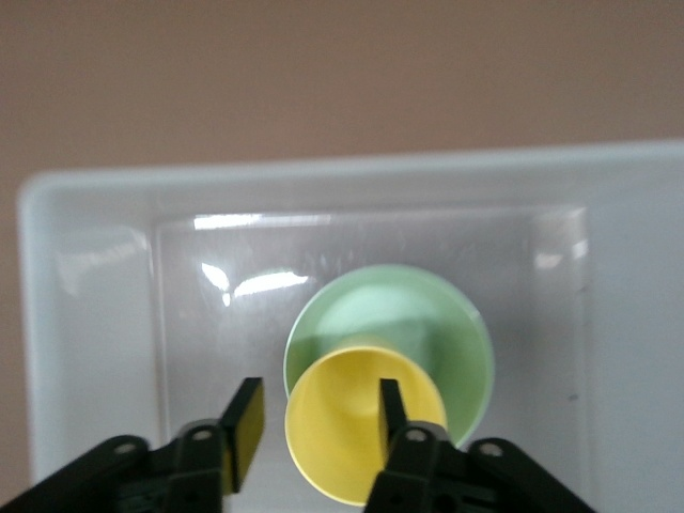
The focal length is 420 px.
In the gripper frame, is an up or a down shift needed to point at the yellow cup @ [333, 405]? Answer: down
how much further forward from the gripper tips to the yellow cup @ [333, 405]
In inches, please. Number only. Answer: 3.6
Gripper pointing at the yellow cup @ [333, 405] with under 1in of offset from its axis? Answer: No
